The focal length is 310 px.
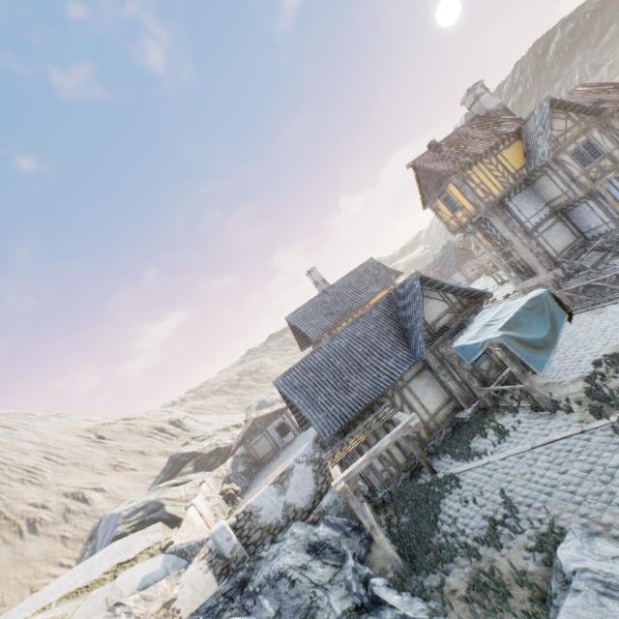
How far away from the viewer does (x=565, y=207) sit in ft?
66.1

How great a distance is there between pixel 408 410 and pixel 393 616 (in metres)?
7.07

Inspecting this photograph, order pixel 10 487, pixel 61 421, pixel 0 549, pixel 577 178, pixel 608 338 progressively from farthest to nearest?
pixel 61 421 → pixel 10 487 → pixel 0 549 → pixel 577 178 → pixel 608 338

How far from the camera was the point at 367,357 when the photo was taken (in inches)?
567

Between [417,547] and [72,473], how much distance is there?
2701 inches

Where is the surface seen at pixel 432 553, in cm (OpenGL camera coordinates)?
(330, -653, -828)

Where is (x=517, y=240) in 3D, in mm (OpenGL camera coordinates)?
(13932, 4622, -20688)

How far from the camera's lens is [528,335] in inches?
417

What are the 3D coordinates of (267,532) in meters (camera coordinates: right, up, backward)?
(-1.76, -9.32, -12.95)

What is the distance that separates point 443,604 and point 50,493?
216 ft

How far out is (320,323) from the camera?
2438cm

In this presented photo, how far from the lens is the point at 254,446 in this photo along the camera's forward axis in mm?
33156

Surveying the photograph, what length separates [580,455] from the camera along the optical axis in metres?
8.17

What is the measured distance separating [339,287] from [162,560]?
20.9 metres

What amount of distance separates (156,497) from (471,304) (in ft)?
92.7

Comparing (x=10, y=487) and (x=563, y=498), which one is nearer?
(x=563, y=498)

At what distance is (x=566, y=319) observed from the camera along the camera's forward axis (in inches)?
435

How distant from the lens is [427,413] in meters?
13.4

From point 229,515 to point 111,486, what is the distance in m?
39.7

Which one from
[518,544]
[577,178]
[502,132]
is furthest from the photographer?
[502,132]

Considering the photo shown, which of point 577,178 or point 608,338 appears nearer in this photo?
point 608,338

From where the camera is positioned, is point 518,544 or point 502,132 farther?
point 502,132

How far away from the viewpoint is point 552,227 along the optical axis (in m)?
20.8
